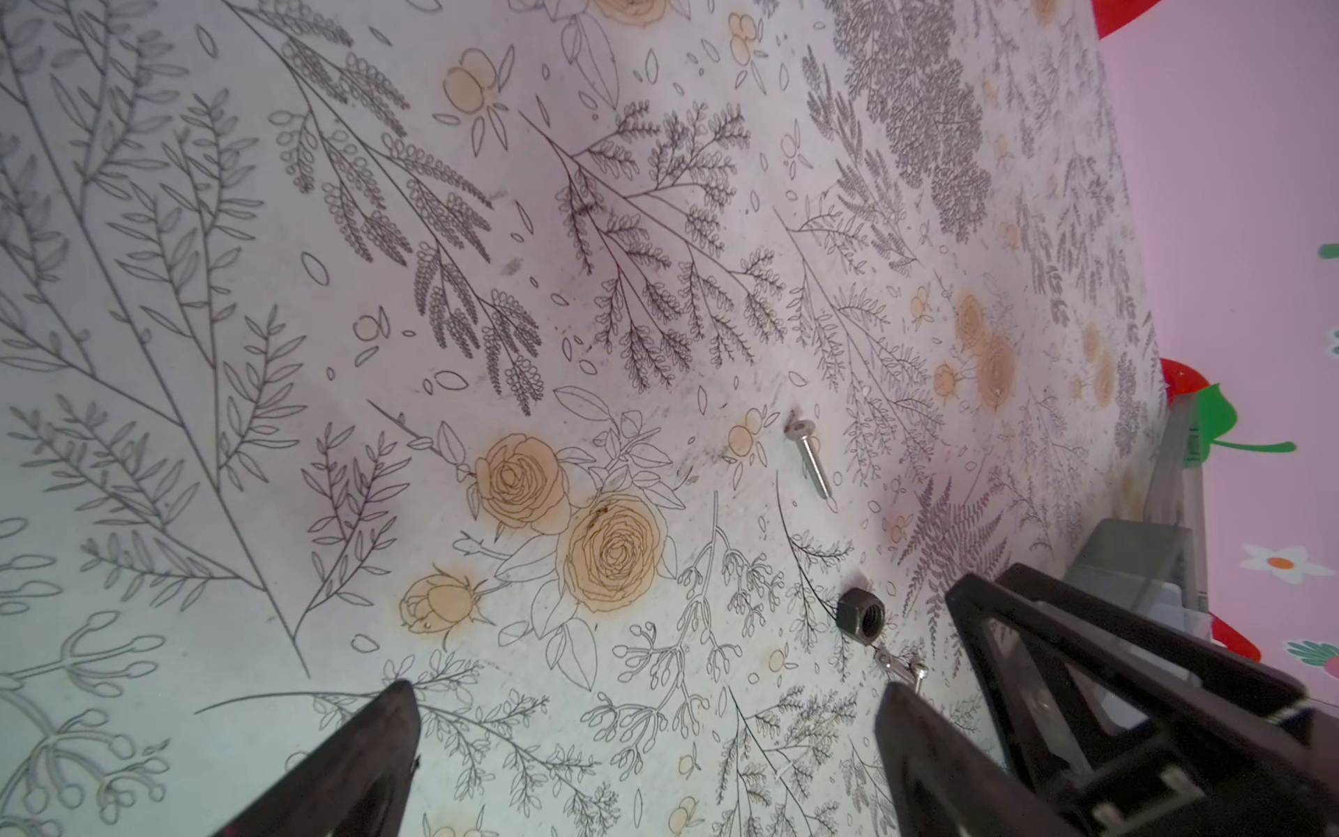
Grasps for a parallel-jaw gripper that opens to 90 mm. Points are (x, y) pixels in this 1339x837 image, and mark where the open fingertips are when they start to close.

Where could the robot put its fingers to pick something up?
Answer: [[751, 465], [835, 402]]

